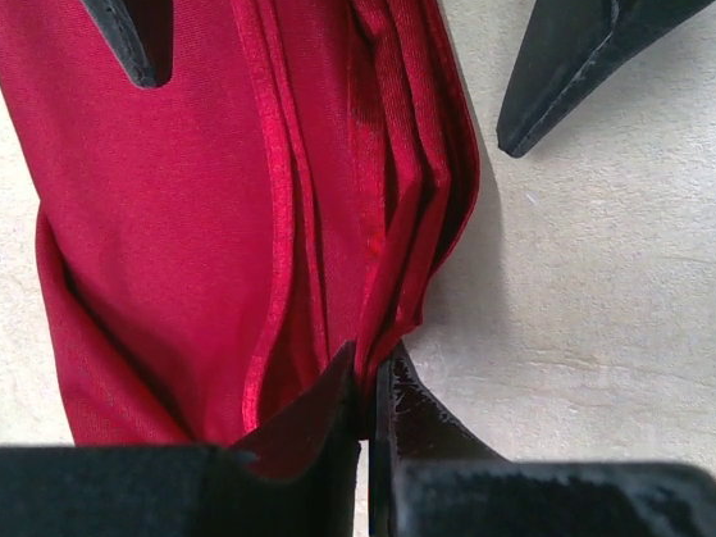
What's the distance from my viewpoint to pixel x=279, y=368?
roughly 17cm
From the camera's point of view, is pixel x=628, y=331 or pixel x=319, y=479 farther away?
pixel x=628, y=331
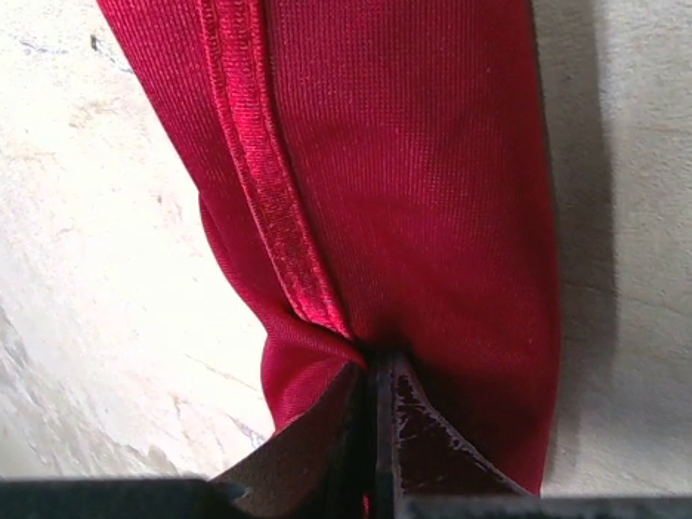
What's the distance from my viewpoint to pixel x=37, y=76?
roughly 20cm
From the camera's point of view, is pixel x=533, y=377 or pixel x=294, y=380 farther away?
pixel x=294, y=380
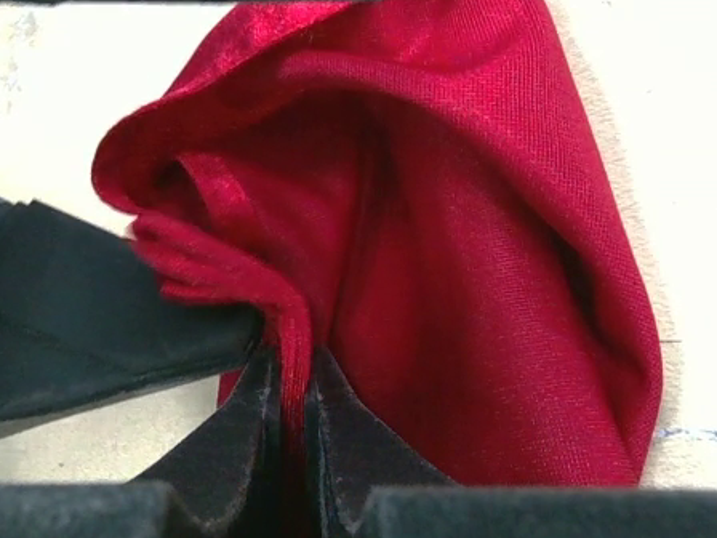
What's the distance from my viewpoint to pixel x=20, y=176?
roughly 25cm
